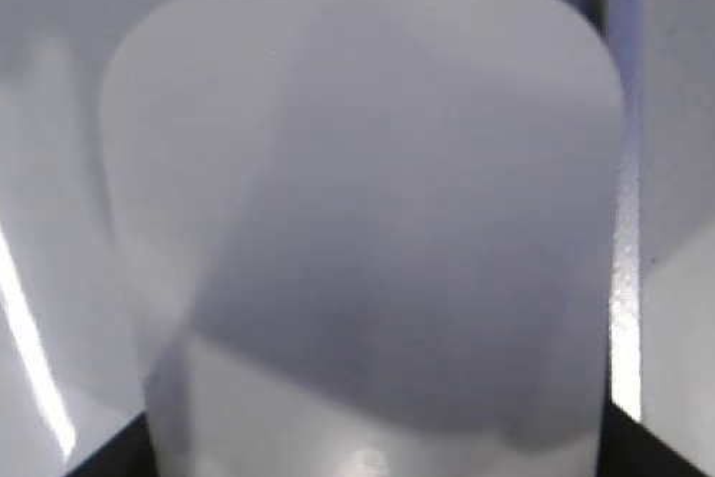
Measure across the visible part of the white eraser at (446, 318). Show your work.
Actual size: about 5.9 cm
Endpoints: (151, 318), (608, 318)
Size in the image = 608 - 151 = 457 px
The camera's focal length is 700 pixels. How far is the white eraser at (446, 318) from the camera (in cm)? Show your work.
Depth = focal length * actual size / size in the image = 700 * 5.9 / 457 = 9.0 cm
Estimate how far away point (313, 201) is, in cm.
8.5
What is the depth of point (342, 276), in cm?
8.8
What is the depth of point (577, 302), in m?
0.090
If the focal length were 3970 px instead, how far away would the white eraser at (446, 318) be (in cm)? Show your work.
Depth = focal length * actual size / size in the image = 3970 * 5.9 / 457 = 51.3 cm
